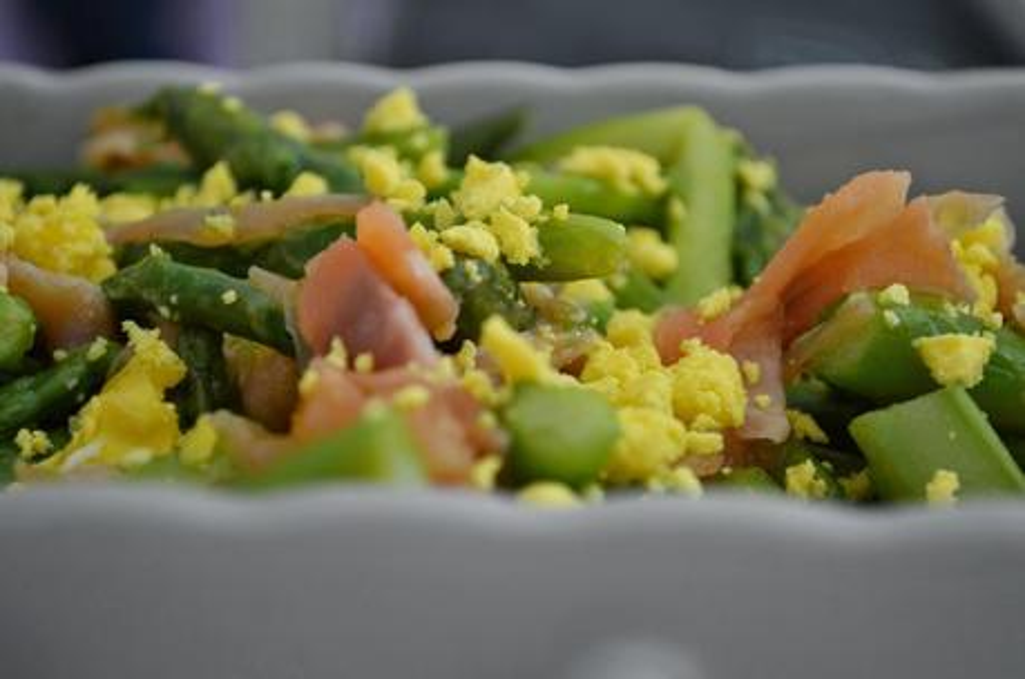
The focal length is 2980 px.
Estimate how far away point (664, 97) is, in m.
0.542
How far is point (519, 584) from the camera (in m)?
0.334
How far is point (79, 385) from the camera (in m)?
0.406
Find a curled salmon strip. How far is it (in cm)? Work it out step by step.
Pixel: (820, 280)
Edge pixels: (664, 360), (927, 204)
Size in the image = √((927 - 664)² + (360 - 204)²) = 306 px
Actual size ≈ 4.3 cm
Depth = focal length · actual size / size in the image = 2980 · 4.3 / 306 = 41.9 cm
